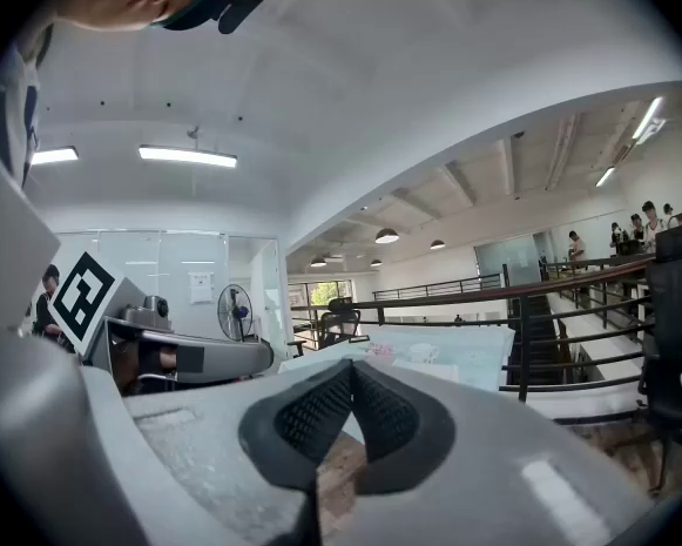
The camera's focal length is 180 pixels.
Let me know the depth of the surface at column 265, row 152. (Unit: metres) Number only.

2.588

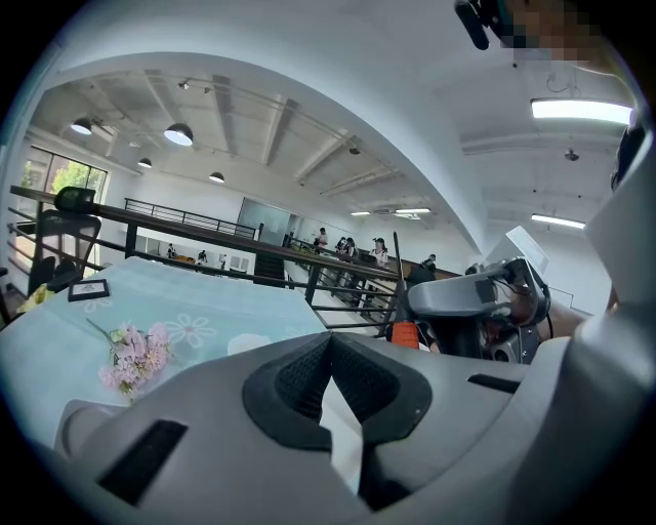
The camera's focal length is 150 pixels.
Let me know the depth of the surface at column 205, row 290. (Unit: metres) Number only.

0.573

